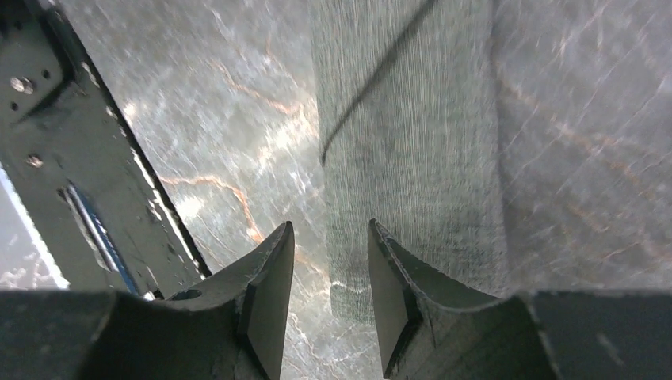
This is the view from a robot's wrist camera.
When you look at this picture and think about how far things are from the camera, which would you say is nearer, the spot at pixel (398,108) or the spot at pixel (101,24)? the spot at pixel (398,108)
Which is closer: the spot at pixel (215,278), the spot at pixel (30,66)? That's the spot at pixel (215,278).
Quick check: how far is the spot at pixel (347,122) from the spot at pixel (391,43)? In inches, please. It comes to 1.8 inches.
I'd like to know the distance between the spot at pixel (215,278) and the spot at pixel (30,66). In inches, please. Around 10.3 inches, point to point.
